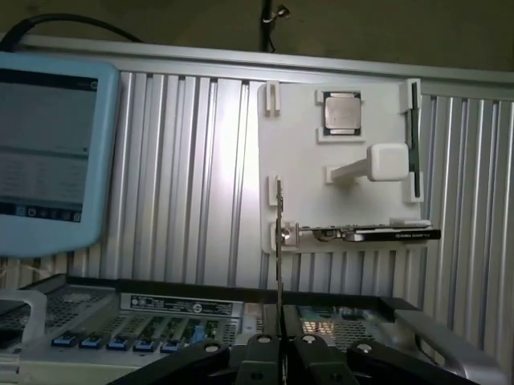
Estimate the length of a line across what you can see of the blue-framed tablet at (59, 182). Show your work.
Actual size ≈ 21.6 cm
Edges: (59, 58), (59, 252)
Size in the image = 252 - 58 = 194 px
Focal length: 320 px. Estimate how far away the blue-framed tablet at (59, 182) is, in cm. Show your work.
Distance from the camera = focal length × actual size / size in the image = 320 × 21.6 / 194 = 35.6 cm
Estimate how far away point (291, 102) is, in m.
0.386
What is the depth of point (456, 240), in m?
0.395
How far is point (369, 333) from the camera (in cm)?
30.7
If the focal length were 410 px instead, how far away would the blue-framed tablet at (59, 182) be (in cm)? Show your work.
Distance from the camera = focal length × actual size / size in the image = 410 × 21.6 / 194 = 45.6 cm
